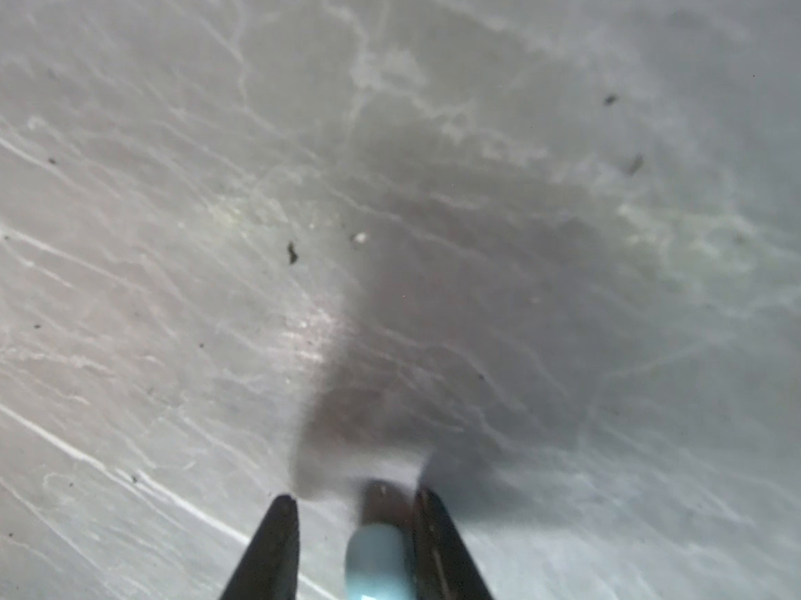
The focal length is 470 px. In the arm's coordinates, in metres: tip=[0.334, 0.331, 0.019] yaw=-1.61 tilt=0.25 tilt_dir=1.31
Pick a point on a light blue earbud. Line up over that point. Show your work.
Light blue earbud: at (374, 577)
Going straight down, the gripper lands at: (354, 497)
Offset right in the picture ≈ 0.006 m
Offset up in the picture ≈ -0.007 m
Picture right, in the arm's axes = (cos(yaw), sin(yaw)) = (cos(-1.61), sin(-1.61)) = (-0.039, -0.999)
Picture up, in the arm's axes = (-sin(yaw), cos(yaw)) = (0.999, -0.039)
Move = offset right × picture right + offset up × picture up = 0.006 × (-0.039, -0.999) + (-0.007) × (0.999, -0.039) = (-0.007, -0.006) m
New position = tip + move = (0.334, 0.331) + (-0.007, -0.006) = (0.327, 0.325) m
Distance to move = √((-0.007)² + (-0.006)²) = 0.009 m
Lined up before moving (within 0.02 m)? 0.009 < 0.02, so yes
